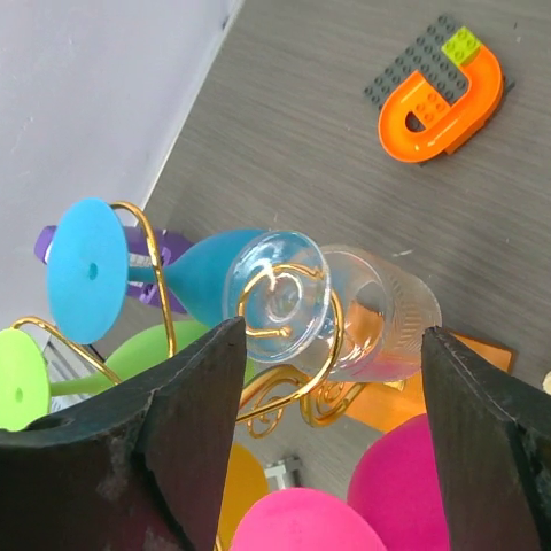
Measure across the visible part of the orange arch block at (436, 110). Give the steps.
Real span ~ 13.7 cm
Opposite edges: (378, 133), (502, 85)
Apparent span = sqrt((502 - 378)**2 + (133 - 85)**2) = 133 px
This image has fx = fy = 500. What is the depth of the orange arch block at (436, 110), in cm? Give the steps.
Distance from the camera = focal length * real span / apparent span = 500 * 13.7 / 133 = 51.5 cm
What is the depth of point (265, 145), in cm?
67.4
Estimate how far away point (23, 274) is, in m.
0.764
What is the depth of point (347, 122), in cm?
61.4
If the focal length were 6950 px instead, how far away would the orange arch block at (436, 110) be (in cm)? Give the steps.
Distance from the camera = focal length * real span / apparent span = 6950 * 13.7 / 133 = 715.9 cm
